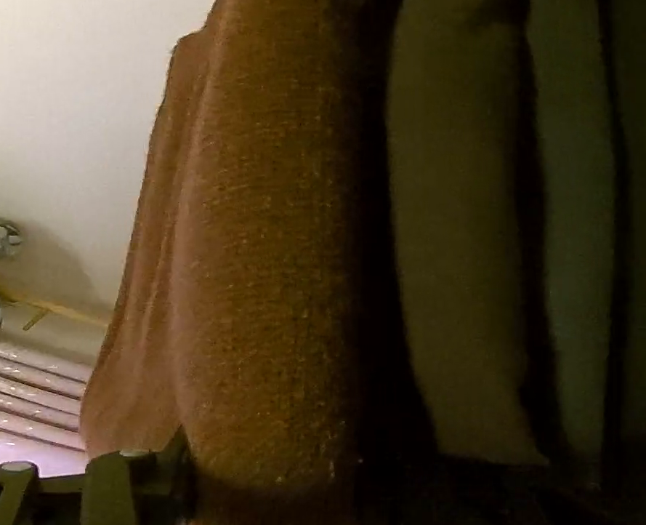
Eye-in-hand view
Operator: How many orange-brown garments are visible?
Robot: There is one orange-brown garment.
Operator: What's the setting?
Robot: Indoors, among hanging fabrics or clothes
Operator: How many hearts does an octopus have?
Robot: Three hearts
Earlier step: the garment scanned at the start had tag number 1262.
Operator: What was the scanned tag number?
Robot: The scanned tag number was 1262.
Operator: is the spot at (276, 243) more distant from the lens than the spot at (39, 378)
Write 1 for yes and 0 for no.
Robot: 0
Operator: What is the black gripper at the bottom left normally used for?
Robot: It is used for grasping and holding objects.
